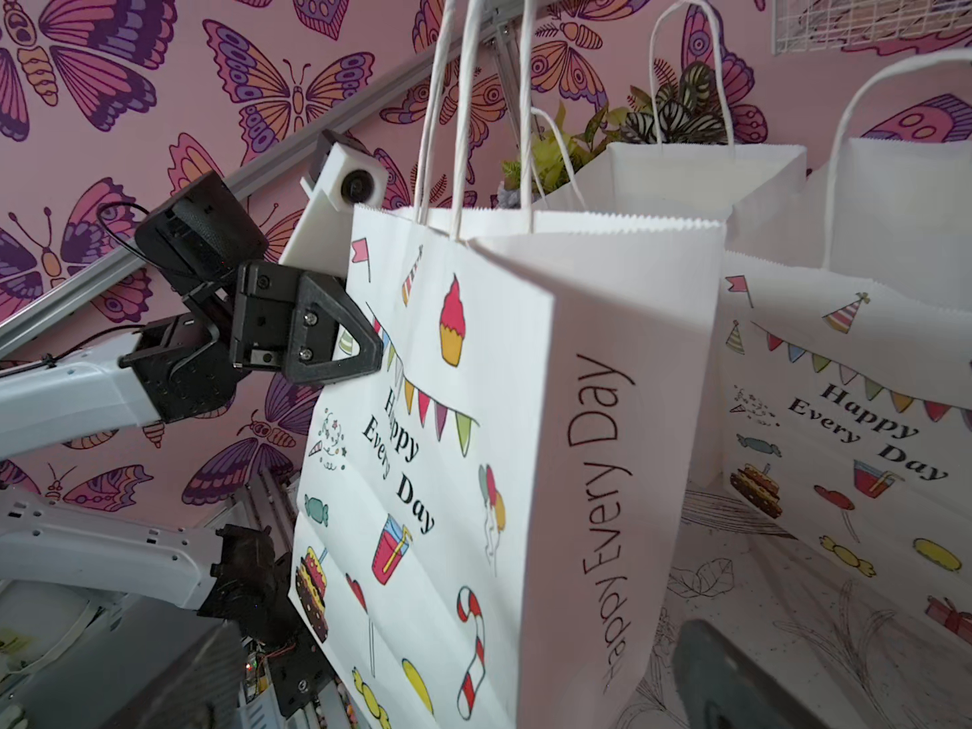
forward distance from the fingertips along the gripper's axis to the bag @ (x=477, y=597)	0.052m
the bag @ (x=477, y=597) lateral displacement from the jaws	right: 0.007m
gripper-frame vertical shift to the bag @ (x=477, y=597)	down: 0.045m
